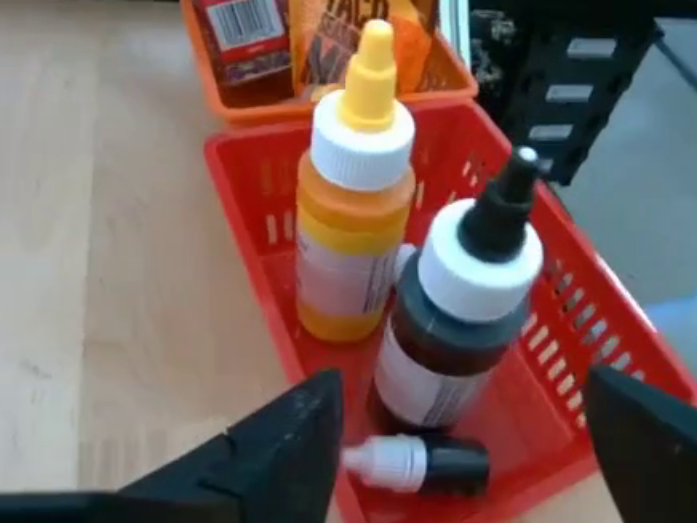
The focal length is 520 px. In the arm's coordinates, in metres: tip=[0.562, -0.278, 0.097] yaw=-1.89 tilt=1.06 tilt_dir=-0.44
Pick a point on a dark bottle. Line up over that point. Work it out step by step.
Dark bottle: at (458, 312)
Where the gripper would land: (405, 488)
Gap right in the image ≈ 0.000 m
Gap up in the image ≈ 0.019 m
Image right, in the arm's axes = (cos(yaw), sin(yaw)) = (cos(-1.89), sin(-1.89)) = (-0.314, -0.949)
Image up, in the arm's axes = (-sin(yaw), cos(yaw)) = (0.949, -0.314)
Move = gap right × image right + gap up × image up = 0.000 × (-0.314, -0.949) + 0.019 × (0.949, -0.314) = (0.018, -0.006) m
Target = tip + move = (0.562, -0.278) + (0.018, -0.006) = (0.580, -0.284) m
Distance to move = √(0.018² + (-0.006)²) = 0.019 m
Lined up already (within 0.02 m)? 0.019 < 0.02, so yes
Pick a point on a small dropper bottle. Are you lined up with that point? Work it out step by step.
Small dropper bottle: at (418, 464)
Where the gripper would land: (405, 488)
Gap right in the image ≈ 0.003 m
Gap up in the image ≈ 0.006 m
Image right, in the arm's axes = (cos(yaw), sin(yaw)) = (cos(-1.89), sin(-1.89)) = (-0.314, -0.949)
Image up, in the arm's axes = (-sin(yaw), cos(yaw)) = (0.949, -0.314)
Move = gap right × image right + gap up × image up = 0.003 × (-0.314, -0.949) + 0.006 × (0.949, -0.314) = (0.005, -0.005) m
Target = tip + move = (0.562, -0.278) + (0.005, -0.005) = (0.567, -0.283) m
Distance to move = √(0.005² + (-0.005)²) = 0.007 m
Lined up (within 0.02 m)? 0.007 < 0.02, so yes
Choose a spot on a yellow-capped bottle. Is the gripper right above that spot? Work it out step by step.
Yellow-capped bottle: at (350, 200)
Where the gripper would land: (405, 488)
Gap right in the image ≈ -0.028 m
Gap up in the image ≈ 0.055 m
Image right, in the arm's axes = (cos(yaw), sin(yaw)) = (cos(-1.89), sin(-1.89)) = (-0.314, -0.949)
Image up, in the arm's axes = (-sin(yaw), cos(yaw)) = (0.949, -0.314)
Move = gap right × image right + gap up × image up = -0.028 × (-0.314, -0.949) + 0.055 × (0.949, -0.314) = (0.061, 0.009) m
Target = tip + move = (0.562, -0.278) + (0.061, 0.009) = (0.623, -0.269) m
Distance to move = √(0.061² + 0.009²) = 0.062 m
Lined up (within 0.02 m)? 0.062 ≥ 0.02, so no
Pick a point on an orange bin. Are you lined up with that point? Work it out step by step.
Orange bin: at (317, 56)
Where the gripper would land: (405, 488)
Gap right in the image ≈ -0.049 m
Gap up in the image ≈ 0.170 m
Image right, in the arm's axes = (cos(yaw), sin(yaw)) = (cos(-1.89), sin(-1.89)) = (-0.314, -0.949)
Image up, in the arm's axes = (-sin(yaw), cos(yaw)) = (0.949, -0.314)
Move = gap right × image right + gap up × image up = -0.049 × (-0.314, -0.949) + 0.170 × (0.949, -0.314) = (0.177, -0.007) m
Target = tip + move = (0.562, -0.278) + (0.177, -0.007) = (0.739, -0.285) m
Distance to move = √(0.177² + (-0.007)²) = 0.177 m
Lined up (within 0.02 m)? 0.177 ≥ 0.02, so no
